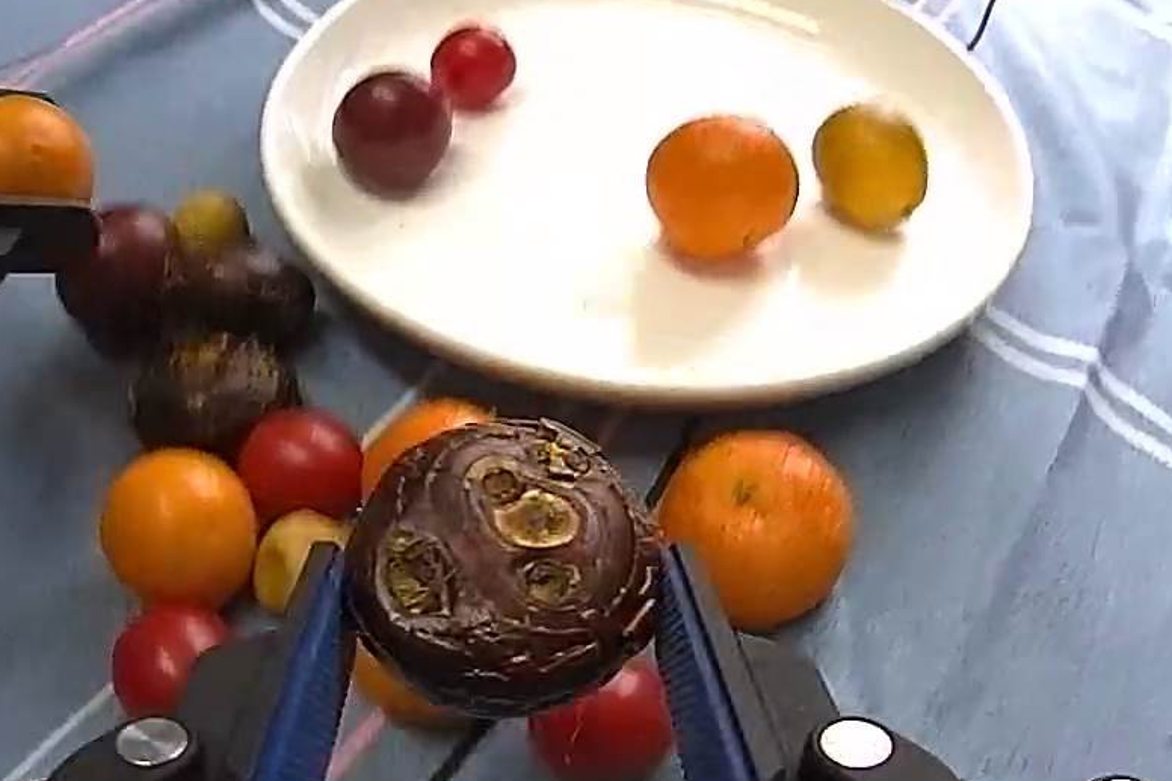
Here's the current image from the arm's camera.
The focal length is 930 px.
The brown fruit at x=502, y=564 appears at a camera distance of 4 inches.
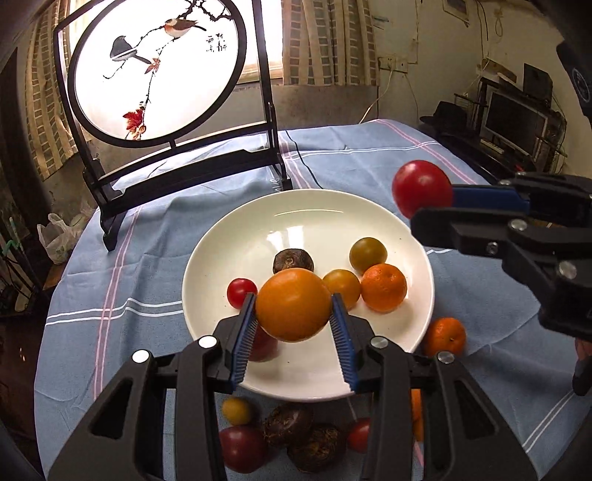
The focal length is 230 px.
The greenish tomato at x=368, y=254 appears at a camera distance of 9 inches.
